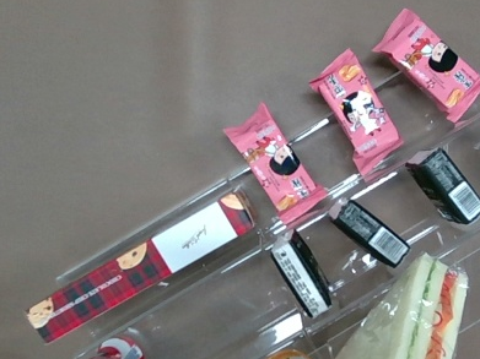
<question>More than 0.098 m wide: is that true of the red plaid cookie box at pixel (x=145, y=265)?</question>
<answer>no</answer>
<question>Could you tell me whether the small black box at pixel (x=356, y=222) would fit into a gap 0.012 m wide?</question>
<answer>no</answer>
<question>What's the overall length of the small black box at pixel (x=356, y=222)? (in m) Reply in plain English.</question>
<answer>It's about 0.079 m long.</answer>
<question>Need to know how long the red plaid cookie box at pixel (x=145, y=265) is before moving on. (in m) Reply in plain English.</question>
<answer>around 0.241 m</answer>
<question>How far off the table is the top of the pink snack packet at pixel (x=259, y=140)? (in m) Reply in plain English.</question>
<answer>It reaches 0.067 m.</answer>
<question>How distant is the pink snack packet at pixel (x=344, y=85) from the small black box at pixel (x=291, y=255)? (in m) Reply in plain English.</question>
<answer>It's about 0.192 m.</answer>
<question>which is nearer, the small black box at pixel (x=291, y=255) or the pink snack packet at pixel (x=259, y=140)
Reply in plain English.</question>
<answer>That's the small black box.</answer>
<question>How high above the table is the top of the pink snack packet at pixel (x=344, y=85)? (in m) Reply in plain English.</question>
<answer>It reaches 0.068 m.</answer>
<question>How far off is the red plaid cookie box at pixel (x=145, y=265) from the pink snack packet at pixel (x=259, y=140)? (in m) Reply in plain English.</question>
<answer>Just about 0.171 m.</answer>
